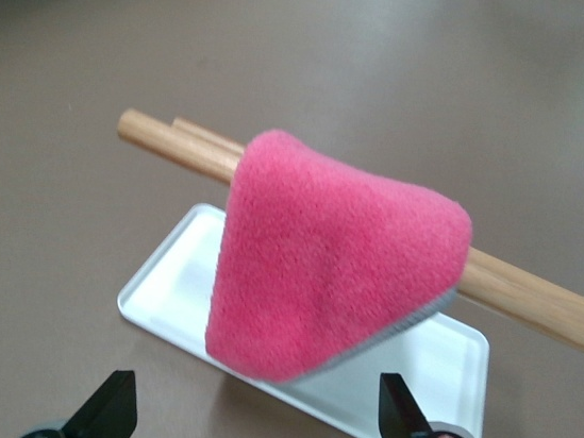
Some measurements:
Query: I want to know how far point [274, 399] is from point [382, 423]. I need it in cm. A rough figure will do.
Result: 12
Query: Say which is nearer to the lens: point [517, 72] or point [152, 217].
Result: point [152, 217]
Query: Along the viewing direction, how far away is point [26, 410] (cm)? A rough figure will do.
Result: 21
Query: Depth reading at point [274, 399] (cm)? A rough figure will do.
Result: 25
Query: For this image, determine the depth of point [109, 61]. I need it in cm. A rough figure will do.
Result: 44
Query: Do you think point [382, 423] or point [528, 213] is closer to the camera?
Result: point [382, 423]
